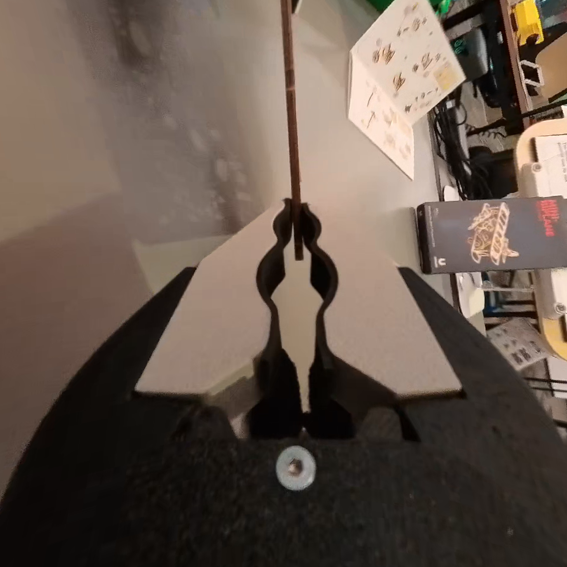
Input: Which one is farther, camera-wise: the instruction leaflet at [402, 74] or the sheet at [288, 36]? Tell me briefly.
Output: The farther one is the instruction leaflet.
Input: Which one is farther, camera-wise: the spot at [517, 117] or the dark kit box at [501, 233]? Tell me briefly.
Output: The farther one is the spot at [517, 117].
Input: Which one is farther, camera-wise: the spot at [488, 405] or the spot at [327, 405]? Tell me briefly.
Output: The farther one is the spot at [327, 405].
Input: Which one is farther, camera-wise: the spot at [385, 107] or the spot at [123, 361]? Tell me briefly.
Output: The farther one is the spot at [385, 107].
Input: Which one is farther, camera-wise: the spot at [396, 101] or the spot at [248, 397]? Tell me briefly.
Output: The farther one is the spot at [396, 101].
